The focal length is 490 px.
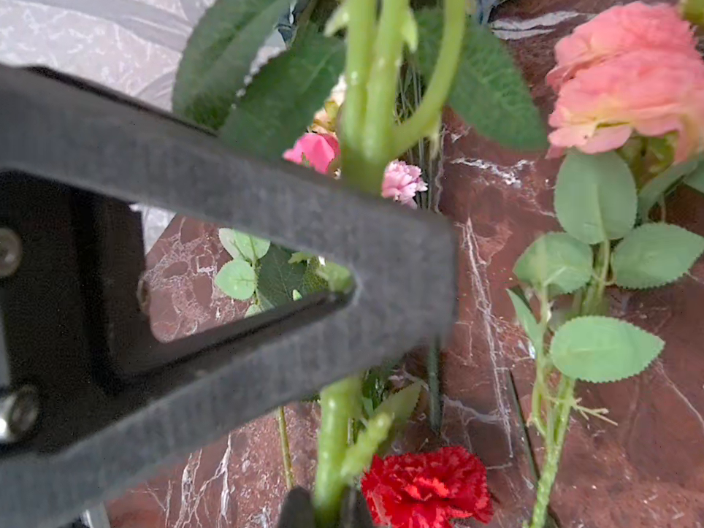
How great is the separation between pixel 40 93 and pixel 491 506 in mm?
291

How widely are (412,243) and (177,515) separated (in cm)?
40.7

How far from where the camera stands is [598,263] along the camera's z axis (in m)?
0.260

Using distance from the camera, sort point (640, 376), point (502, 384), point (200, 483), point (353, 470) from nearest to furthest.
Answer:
point (353, 470)
point (640, 376)
point (502, 384)
point (200, 483)

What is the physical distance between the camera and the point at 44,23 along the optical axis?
0.427 metres

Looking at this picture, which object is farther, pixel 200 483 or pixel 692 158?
pixel 200 483

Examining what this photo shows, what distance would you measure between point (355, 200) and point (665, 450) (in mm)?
255

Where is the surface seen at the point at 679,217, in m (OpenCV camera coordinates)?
(0.178, -0.025, 0.281)

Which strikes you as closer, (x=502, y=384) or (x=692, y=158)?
(x=692, y=158)

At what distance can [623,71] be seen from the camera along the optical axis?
0.246 m

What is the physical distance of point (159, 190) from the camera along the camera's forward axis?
0.063m

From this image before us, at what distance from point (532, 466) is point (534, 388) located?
0.038 metres

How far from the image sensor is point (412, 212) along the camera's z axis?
0.071m

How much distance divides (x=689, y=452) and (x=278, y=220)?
0.263m

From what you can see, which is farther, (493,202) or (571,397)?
(493,202)

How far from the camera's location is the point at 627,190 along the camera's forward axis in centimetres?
25.5

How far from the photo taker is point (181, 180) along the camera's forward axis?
64 millimetres

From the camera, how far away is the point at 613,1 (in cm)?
33.9

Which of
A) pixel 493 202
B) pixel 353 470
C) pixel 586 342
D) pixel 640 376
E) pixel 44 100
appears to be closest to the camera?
pixel 44 100

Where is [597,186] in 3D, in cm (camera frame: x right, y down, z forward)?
(12.4, -3.8, 25.8)

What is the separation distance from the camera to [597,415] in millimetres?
272

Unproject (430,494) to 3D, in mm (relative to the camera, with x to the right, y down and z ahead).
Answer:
(38, 105, 256)

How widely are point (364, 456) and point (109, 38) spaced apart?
510 millimetres
